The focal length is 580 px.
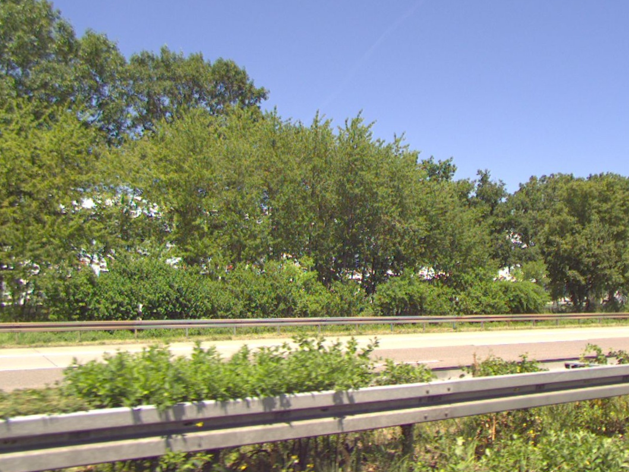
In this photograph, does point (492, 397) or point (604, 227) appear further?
point (604, 227)

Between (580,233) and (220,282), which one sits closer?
(220,282)

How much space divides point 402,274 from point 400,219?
2.93m

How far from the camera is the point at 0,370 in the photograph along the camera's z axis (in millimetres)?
10925

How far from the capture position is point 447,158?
48.9m

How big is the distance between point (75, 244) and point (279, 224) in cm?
1055

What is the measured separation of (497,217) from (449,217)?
591 inches

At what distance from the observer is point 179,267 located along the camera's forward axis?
1028 inches

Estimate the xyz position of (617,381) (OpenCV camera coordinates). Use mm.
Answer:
(3072, 1417, 5863)

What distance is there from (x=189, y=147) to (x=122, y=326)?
11.3 meters

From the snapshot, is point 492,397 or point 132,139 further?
point 132,139

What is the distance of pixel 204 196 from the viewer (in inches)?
1116

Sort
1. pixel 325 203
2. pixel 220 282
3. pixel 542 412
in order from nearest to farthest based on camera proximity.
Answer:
pixel 542 412 < pixel 220 282 < pixel 325 203

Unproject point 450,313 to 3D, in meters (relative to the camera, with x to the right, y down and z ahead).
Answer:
(6.81, 3.74, 29.15)

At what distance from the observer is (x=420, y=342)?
17.9 m

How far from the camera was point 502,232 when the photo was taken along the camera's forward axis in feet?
174

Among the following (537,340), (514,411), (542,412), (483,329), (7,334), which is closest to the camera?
(514,411)

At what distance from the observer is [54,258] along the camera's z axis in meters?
24.3

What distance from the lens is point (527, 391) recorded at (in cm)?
512

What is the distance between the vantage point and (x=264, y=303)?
88.6 feet

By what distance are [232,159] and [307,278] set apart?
7.96 m

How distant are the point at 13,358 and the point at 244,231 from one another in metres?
15.6

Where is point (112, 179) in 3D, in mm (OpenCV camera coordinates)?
(-9565, -2574, 27887)
